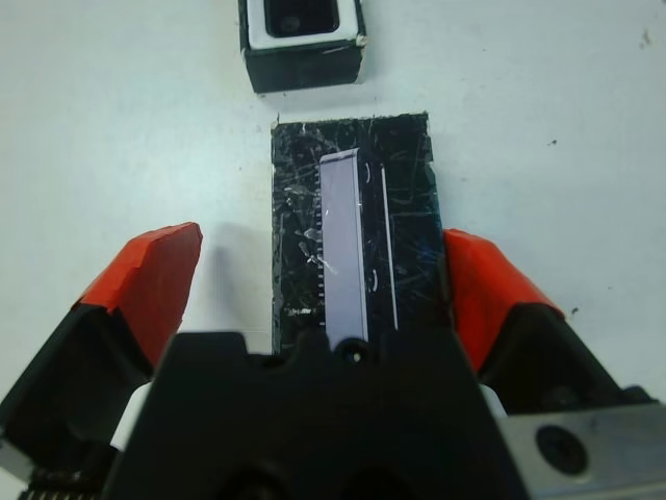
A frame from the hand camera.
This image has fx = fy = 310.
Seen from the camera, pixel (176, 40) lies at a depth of 15.1 cm.
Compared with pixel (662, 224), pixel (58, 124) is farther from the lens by 3.4 cm.
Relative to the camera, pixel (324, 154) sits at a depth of 11.2 cm.
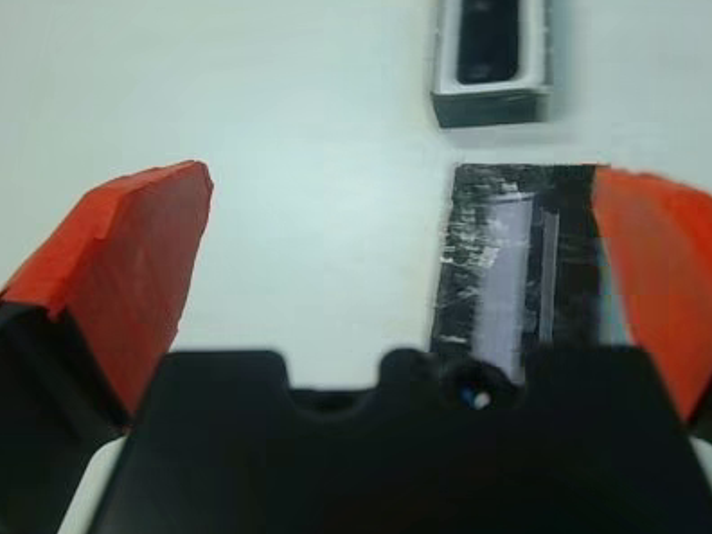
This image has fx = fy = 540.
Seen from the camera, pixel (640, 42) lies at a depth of 20.9 cm.
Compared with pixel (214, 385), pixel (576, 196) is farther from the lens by 12.3 cm.
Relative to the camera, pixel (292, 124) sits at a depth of 26.4 cm.
